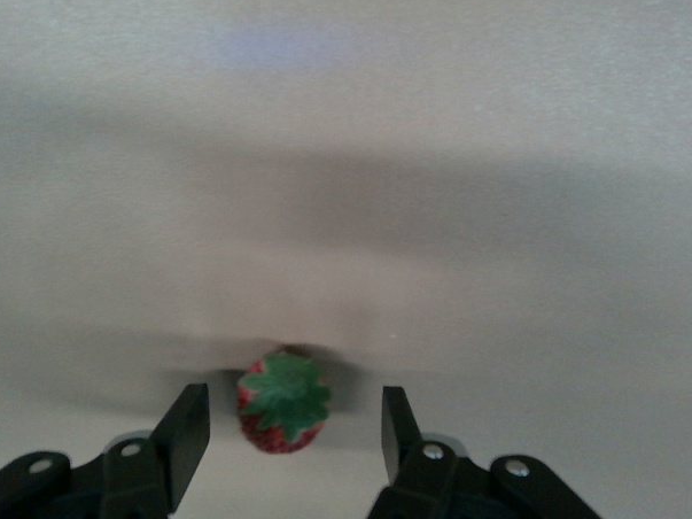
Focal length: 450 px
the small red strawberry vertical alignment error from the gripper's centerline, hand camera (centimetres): up 1.3
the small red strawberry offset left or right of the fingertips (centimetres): left 0.4
